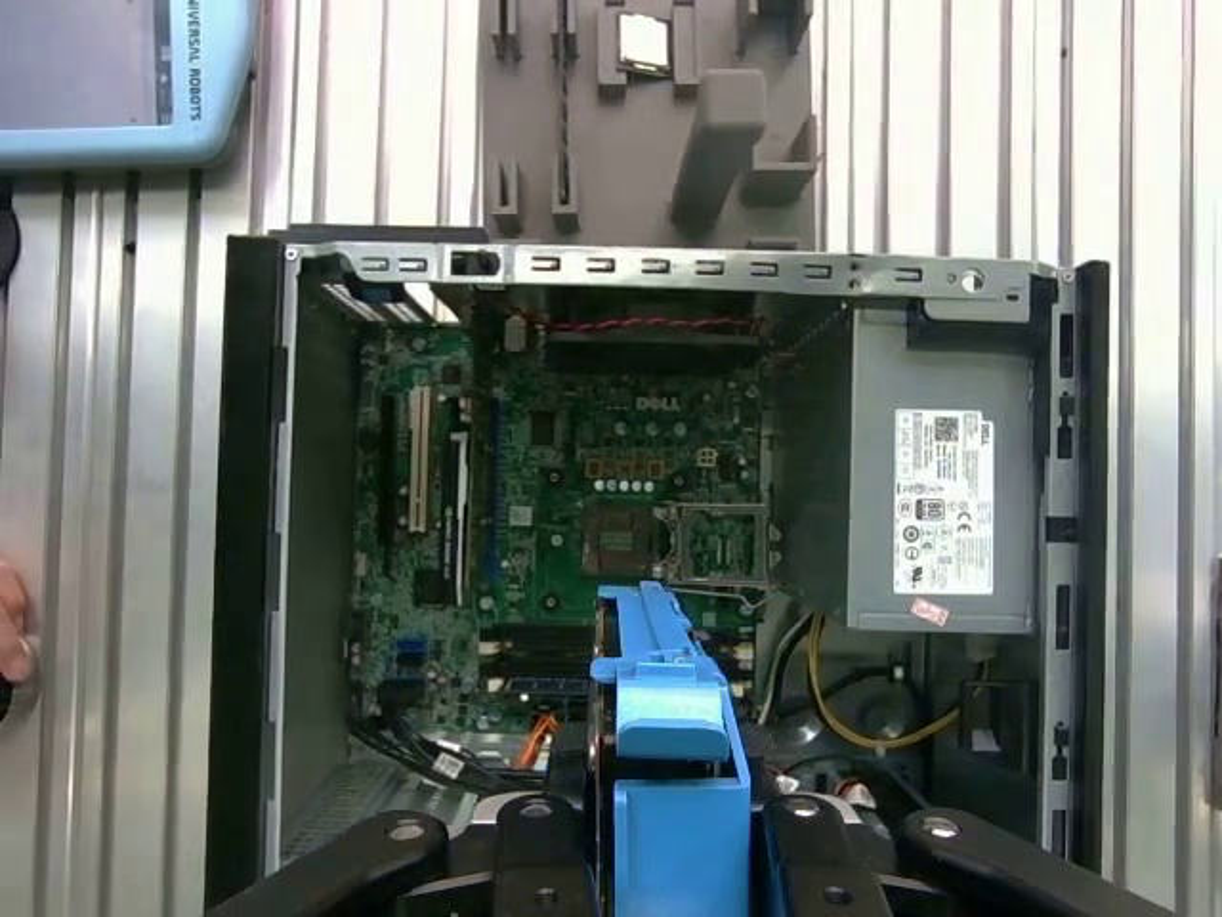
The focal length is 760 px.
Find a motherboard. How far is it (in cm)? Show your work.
Pixel: (524, 482)
Opposite edges: (356, 519), (774, 533)
Span in the image = √((774 - 356)² + (533 - 519)²) = 418 px
Real span ≈ 24.7 cm
Depth = focal length · real span / span in the image = 760 · 24.7 / 418 = 44.9 cm
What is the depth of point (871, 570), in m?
0.32
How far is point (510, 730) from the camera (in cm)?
44.8
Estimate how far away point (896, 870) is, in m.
0.11
